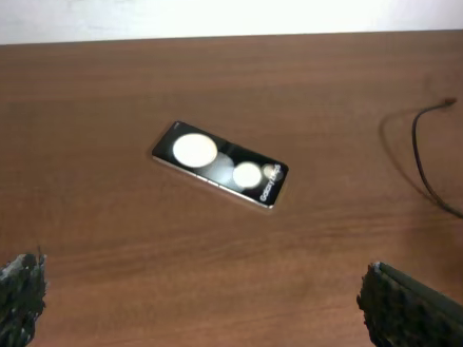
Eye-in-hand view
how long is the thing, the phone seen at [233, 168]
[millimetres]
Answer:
Approximately 166 millimetres.
